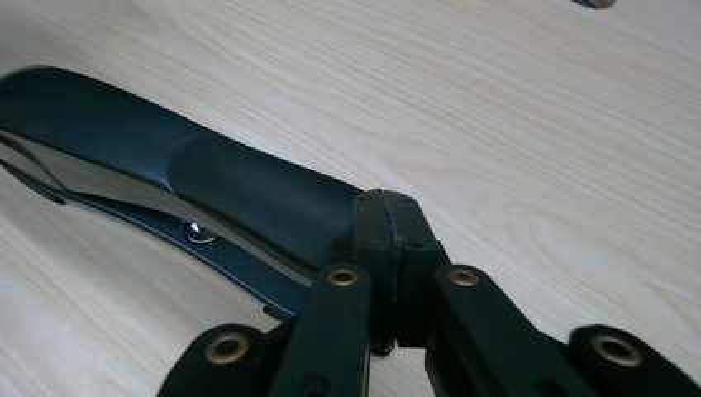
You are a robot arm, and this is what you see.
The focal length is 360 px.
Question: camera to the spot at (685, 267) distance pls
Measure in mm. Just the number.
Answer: 199

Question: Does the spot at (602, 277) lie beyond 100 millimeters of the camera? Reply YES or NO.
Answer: YES

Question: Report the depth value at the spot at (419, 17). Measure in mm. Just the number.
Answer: 297

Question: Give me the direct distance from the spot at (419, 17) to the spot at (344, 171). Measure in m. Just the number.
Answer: 0.166

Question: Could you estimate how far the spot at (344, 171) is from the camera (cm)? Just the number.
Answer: 21.9

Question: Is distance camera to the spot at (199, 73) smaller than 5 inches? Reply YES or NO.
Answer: NO

